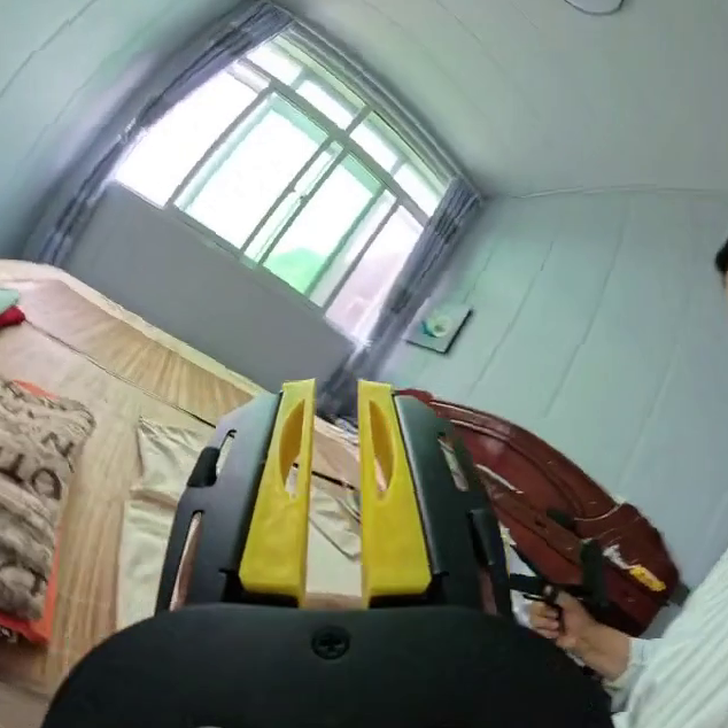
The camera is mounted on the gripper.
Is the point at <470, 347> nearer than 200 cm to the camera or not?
nope
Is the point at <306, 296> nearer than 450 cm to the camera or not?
yep
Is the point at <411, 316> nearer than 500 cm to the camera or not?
yep
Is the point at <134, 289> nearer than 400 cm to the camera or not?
yep
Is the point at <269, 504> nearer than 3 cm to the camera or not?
nope
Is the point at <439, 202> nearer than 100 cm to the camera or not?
nope
